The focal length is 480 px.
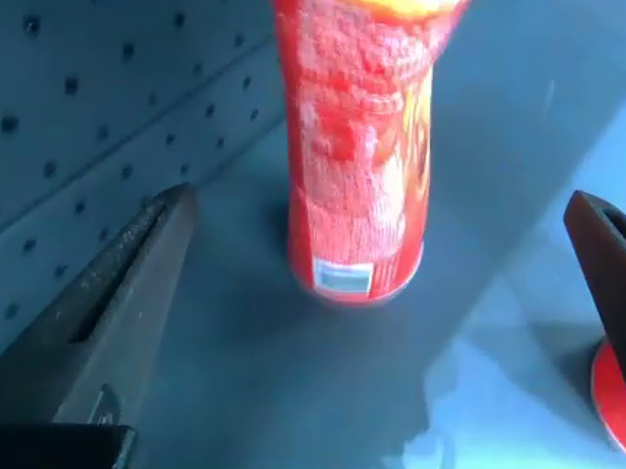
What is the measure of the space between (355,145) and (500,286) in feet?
0.408

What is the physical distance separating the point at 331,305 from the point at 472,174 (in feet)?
0.386

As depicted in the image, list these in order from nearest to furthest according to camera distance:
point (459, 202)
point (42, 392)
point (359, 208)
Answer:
1. point (42, 392)
2. point (359, 208)
3. point (459, 202)

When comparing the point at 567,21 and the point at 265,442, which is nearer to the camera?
the point at 265,442

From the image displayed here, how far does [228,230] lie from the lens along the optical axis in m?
0.244

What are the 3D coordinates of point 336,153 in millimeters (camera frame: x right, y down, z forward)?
(8, -28, 161)

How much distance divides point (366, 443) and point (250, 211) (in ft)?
0.411

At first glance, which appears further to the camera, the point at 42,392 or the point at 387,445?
the point at 387,445

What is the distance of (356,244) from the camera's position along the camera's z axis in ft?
0.642

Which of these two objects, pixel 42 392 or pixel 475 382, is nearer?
pixel 42 392

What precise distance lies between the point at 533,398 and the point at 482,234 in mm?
86

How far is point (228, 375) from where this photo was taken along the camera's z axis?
0.676ft

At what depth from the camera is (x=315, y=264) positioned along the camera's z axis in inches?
8.33

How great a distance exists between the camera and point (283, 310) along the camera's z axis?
222 millimetres

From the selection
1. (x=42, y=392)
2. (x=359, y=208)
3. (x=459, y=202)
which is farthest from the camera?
(x=459, y=202)

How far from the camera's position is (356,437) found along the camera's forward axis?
0.194 metres

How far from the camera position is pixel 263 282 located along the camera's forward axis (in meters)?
0.229

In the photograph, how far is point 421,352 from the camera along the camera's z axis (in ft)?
0.710

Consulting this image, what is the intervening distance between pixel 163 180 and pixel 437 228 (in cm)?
14.3

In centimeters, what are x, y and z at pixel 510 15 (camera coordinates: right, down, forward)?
(15.1, -16.8, 35.1)

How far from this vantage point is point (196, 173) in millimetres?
250

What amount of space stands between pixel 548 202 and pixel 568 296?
0.191 ft

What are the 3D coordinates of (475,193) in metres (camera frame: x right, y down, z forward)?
(0.092, -0.023, 0.264)
